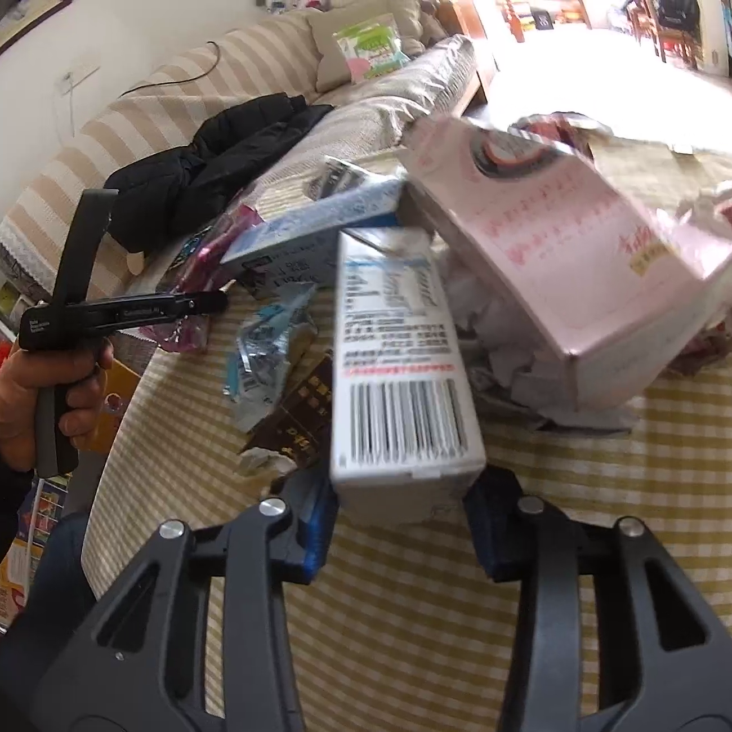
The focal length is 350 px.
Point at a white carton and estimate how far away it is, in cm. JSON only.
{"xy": [408, 451], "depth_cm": 8.3}
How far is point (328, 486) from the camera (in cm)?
9.1
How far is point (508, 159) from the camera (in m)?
0.101
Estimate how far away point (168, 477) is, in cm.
20.0
